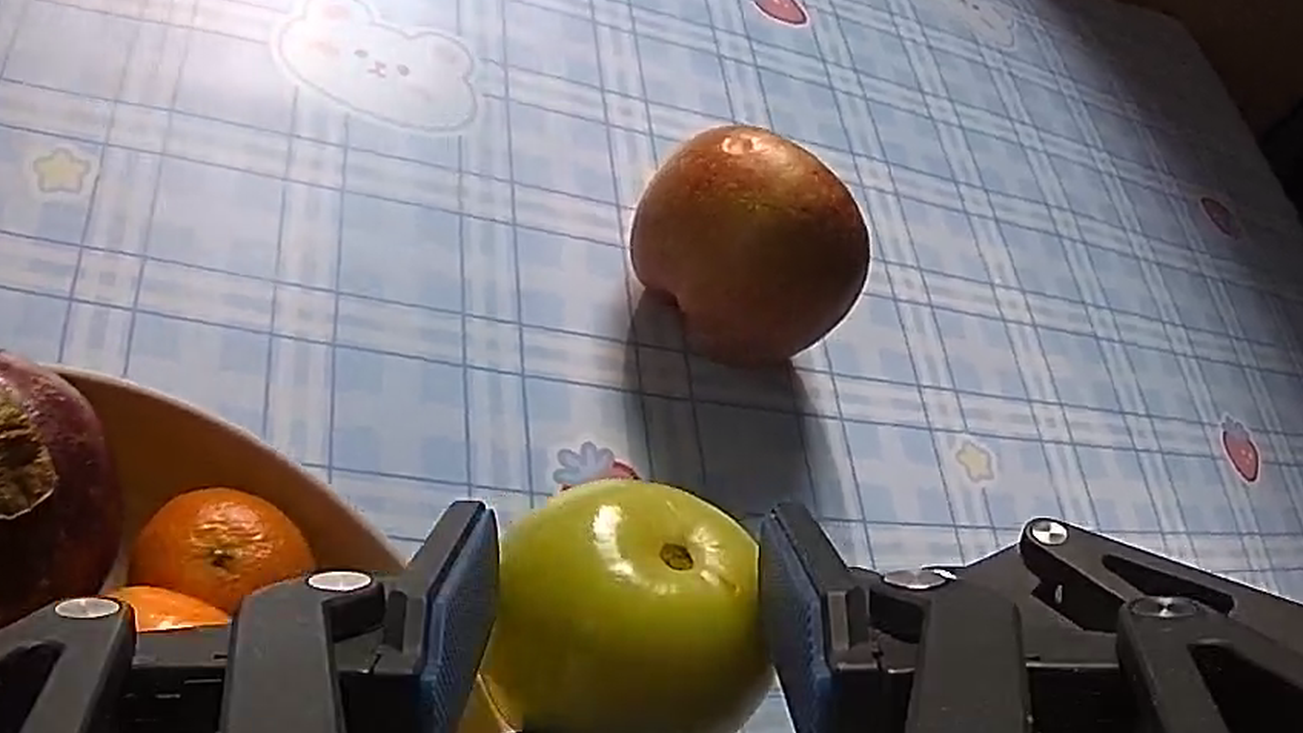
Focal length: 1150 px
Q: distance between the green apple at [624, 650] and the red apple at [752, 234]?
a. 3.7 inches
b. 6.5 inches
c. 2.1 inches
b.
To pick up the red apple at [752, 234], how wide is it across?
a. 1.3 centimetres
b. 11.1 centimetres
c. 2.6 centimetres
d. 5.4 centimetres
d.
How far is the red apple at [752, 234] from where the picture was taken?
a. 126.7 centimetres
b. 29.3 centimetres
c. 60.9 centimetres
b.
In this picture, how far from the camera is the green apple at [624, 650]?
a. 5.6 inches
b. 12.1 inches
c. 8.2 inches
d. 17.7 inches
a.
